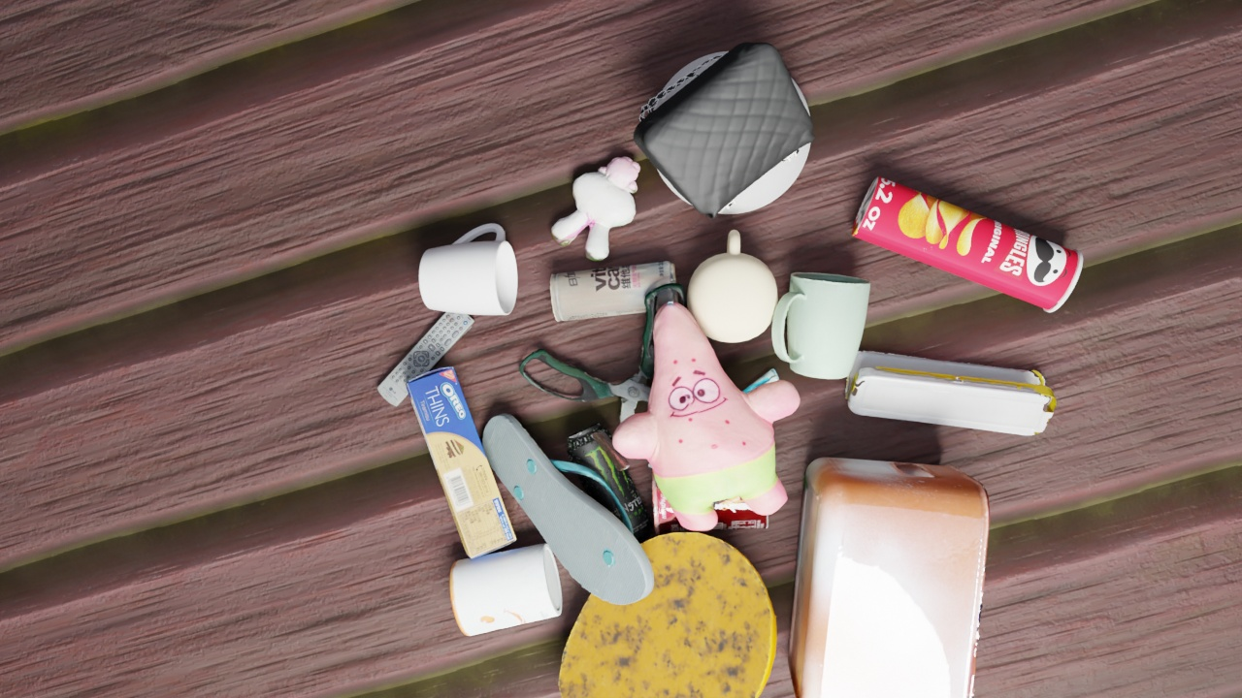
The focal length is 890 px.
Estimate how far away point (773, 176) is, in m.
0.921
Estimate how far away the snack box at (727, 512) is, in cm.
96.3
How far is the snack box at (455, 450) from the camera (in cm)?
98.6
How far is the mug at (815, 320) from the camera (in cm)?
93.6
